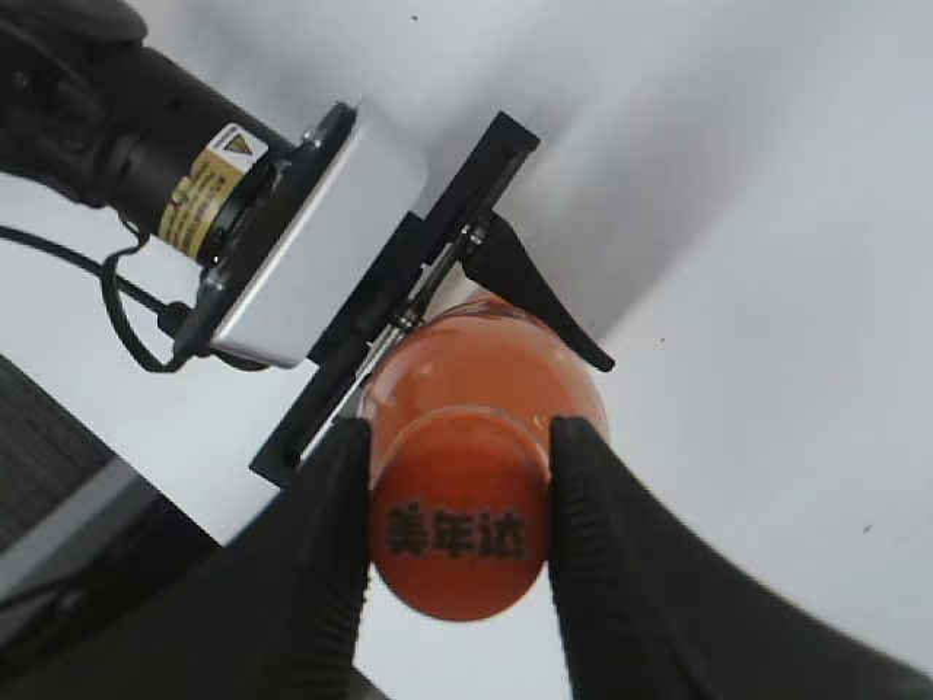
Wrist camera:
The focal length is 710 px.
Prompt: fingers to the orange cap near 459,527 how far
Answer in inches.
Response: 0.5 inches

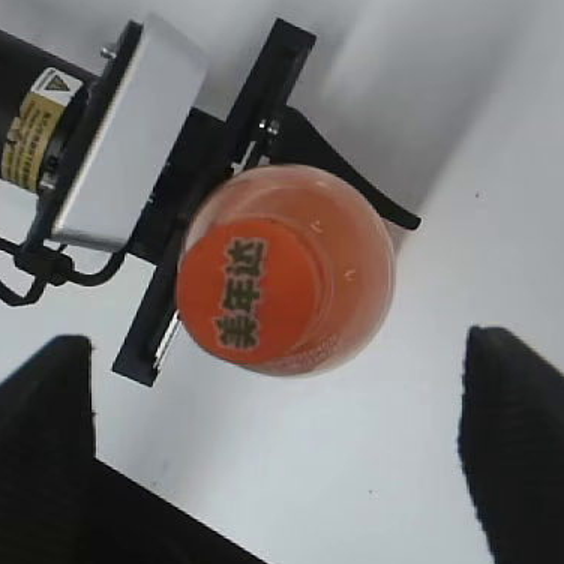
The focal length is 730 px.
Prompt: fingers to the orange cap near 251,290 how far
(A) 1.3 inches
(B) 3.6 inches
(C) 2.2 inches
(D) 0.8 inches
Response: A

